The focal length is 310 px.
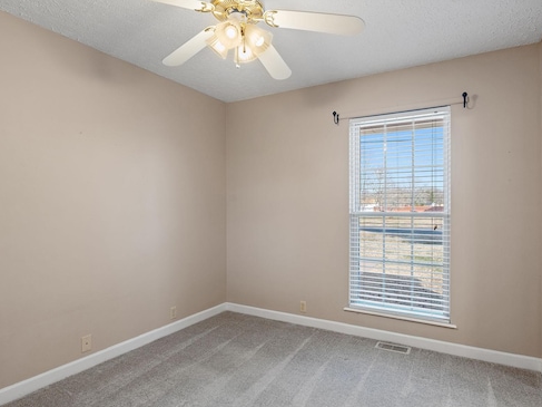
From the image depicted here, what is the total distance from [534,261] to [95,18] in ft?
12.4

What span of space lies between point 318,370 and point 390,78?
2715mm

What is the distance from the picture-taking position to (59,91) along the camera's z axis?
2569 millimetres

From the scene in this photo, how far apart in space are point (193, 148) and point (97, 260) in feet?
4.96

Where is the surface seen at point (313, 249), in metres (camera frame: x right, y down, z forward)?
(0.48, 0.51, 3.41)

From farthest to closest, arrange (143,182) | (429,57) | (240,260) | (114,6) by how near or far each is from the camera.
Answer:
1. (240,260)
2. (143,182)
3. (429,57)
4. (114,6)

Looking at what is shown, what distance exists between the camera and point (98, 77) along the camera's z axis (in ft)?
9.21

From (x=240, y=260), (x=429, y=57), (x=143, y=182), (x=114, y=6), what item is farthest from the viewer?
(x=240, y=260)

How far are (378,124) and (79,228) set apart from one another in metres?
2.81

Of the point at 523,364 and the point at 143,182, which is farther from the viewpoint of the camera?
the point at 143,182

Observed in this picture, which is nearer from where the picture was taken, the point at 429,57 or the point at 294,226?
the point at 429,57

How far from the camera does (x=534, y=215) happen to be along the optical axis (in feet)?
7.54

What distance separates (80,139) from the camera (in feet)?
8.80

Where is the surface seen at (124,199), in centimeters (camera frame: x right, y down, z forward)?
(-131, -4, 298)

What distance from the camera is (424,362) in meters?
2.49

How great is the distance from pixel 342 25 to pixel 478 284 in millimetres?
2353

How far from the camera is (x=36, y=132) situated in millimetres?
2437

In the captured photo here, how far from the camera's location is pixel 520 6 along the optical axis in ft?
6.26

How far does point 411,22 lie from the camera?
7.12ft

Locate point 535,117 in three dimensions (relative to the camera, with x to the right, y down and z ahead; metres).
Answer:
(2.11, -0.68, 2.30)

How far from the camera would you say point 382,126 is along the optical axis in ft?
9.90

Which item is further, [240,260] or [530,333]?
[240,260]

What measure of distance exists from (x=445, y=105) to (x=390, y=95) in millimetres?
521
